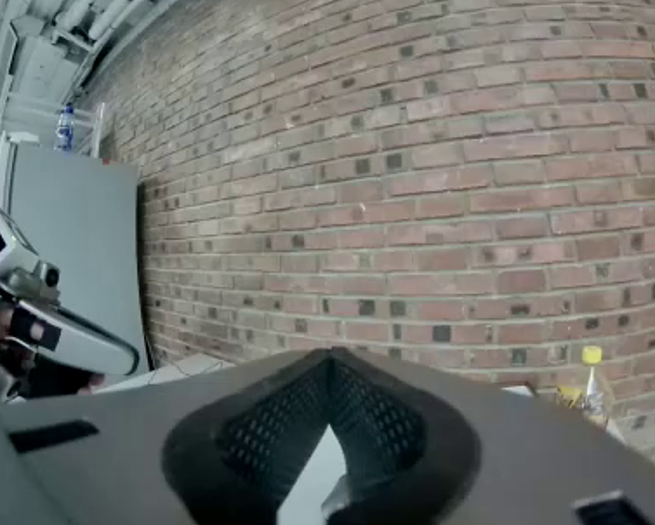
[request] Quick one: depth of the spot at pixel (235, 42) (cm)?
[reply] 74.4
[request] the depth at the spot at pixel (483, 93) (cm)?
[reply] 46.2
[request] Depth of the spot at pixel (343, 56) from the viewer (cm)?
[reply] 58.9
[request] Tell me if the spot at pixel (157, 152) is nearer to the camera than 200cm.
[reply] yes
